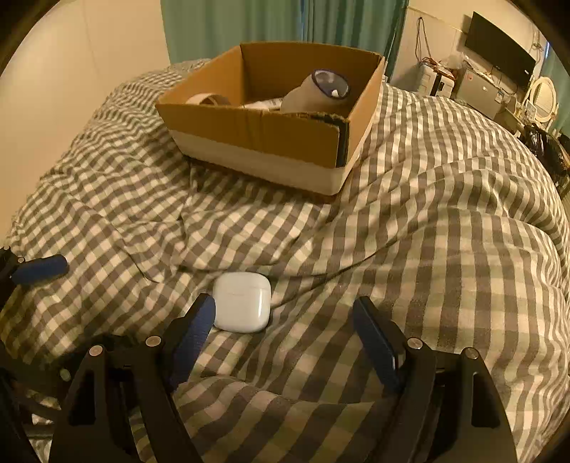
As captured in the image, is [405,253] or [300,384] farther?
[405,253]

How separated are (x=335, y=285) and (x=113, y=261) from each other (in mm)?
195

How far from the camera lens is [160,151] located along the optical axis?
0.24 m

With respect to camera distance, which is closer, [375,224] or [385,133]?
[375,224]

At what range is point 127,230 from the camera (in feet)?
0.59

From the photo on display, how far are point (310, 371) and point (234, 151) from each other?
0.655 ft

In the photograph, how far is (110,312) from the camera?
14.6 cm

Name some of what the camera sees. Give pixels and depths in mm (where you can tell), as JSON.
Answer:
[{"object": "grey cylinder", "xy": [317, 94], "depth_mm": 193}, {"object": "white earbud case", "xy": [242, 302], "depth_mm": 159}, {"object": "TV", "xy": [499, 57]}, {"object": "checked quilt", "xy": [427, 249], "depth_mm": 121}, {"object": "cardboard box", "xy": [264, 135], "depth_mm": 169}, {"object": "tape roll", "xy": [209, 99], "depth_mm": 219}]

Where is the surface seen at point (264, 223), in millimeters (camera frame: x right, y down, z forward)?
(-20, -15, 206)

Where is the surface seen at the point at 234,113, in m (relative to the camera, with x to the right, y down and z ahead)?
(-0.042, -0.103, 0.156)

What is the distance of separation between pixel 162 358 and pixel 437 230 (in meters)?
0.17

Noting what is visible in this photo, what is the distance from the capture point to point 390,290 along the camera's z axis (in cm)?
11.3

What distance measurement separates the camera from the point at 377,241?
0.15 metres

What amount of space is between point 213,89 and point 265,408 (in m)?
0.35

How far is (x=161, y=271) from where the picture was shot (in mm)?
179

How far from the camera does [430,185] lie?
0.511 ft

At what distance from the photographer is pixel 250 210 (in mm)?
215

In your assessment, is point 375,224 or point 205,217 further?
point 205,217
